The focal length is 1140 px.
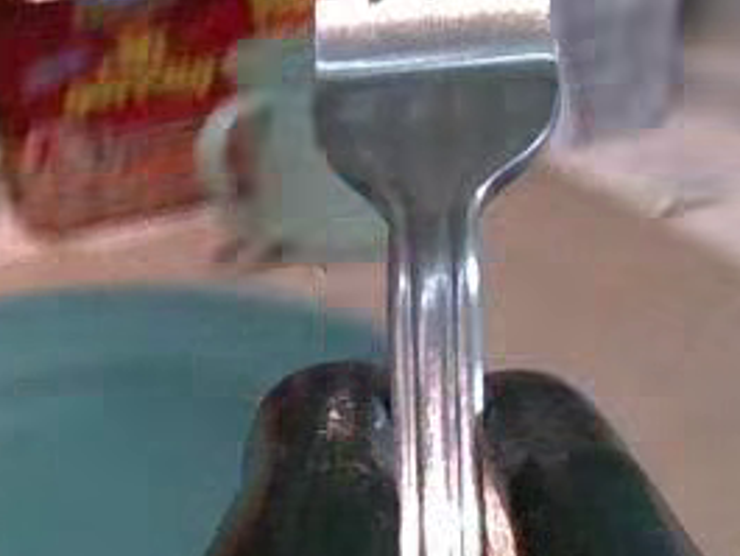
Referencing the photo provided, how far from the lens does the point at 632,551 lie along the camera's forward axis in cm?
6.9

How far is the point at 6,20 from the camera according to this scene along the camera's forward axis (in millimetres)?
500

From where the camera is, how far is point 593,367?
0.348m

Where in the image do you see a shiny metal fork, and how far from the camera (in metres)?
(425, 60), 0.117 metres

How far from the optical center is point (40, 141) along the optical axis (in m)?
0.515

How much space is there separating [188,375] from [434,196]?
0.193 m

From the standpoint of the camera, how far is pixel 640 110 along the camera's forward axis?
1.919 ft

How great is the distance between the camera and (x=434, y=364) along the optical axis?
0.320ft

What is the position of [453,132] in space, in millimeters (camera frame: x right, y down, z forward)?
(8, -14, 113)

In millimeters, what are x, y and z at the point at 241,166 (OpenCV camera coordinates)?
(-49, -43, 438)

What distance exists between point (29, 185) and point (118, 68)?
69mm

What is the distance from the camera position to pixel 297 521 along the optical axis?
0.072 meters

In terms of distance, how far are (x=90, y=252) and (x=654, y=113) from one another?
290 mm

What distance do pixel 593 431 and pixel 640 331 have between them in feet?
0.956

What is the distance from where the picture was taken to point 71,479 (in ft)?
0.915
